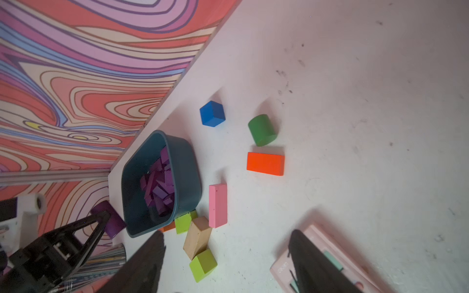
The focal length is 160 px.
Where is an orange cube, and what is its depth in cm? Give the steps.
Location: (262, 163)
Edges: (247, 162), (284, 165)
Size in pixels = √((284 - 247)² + (165 - 162)²) = 37 px
Real size ≈ 5.1 cm
Distance = focal length × real size / size in pixels = 160 × 5.1 / 37 = 22.1 cm
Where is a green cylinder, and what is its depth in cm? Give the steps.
Location: (264, 135)
Edges: (252, 135), (272, 125)
Size in pixels = √((272 - 252)² + (135 - 125)²) = 22 px
Real size ≈ 2.8 cm
Distance = focal length × real size / size in pixels = 160 × 2.8 / 22 = 20.4 cm
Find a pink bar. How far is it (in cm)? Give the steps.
Location: (218, 189)
Edges: (209, 205), (227, 205)
Size in pixels = 227 - 209 = 18 px
Real size ≈ 3.1 cm
Distance = focal length × real size / size in pixels = 160 × 3.1 / 18 = 27.6 cm
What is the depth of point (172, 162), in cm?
28.2
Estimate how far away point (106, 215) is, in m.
0.29
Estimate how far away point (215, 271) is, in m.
0.29
